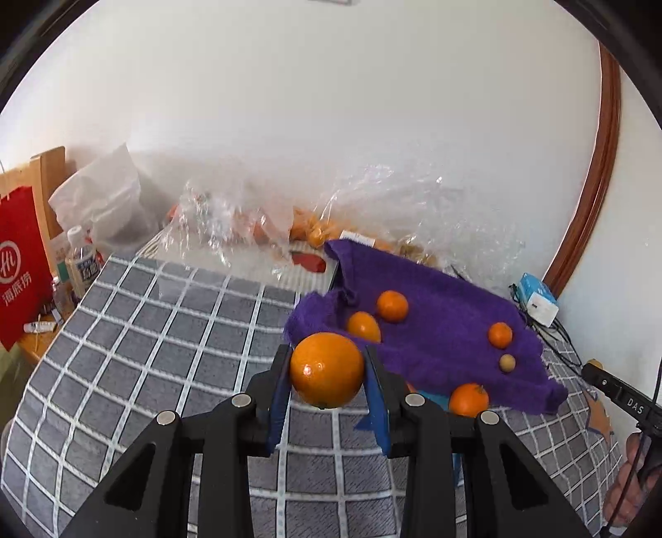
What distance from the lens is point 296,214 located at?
43.3 centimetres

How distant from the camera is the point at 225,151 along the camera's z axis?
41.6 centimetres

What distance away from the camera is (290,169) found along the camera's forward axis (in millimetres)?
441

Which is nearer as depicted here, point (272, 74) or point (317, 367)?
point (317, 367)

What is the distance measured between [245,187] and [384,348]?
1.025ft

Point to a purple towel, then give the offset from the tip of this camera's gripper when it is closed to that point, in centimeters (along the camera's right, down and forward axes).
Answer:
(438, 306), offset (17.0, -0.5, 23.0)

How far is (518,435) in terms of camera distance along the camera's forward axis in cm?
19.5

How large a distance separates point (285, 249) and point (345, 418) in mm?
195

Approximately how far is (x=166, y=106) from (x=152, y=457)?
588 mm

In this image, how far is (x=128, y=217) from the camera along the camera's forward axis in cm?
35.6

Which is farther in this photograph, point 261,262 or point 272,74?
point 272,74

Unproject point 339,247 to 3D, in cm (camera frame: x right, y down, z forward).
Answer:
(1.8, -5.7, 35.8)

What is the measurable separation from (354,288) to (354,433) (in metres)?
0.190

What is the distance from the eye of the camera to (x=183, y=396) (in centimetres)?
16.6

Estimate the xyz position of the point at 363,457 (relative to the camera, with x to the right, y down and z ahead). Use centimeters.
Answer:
(2.9, 13.2, 16.5)

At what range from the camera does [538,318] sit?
43.2 cm

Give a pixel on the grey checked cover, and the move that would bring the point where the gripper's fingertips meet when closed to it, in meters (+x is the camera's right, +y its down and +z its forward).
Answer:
(165,331), offset (-0.155, 0.008, 0.077)

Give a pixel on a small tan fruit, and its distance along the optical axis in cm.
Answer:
(507,363), 26.8 cm

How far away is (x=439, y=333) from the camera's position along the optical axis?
0.310 metres

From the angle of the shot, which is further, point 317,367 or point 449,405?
point 449,405
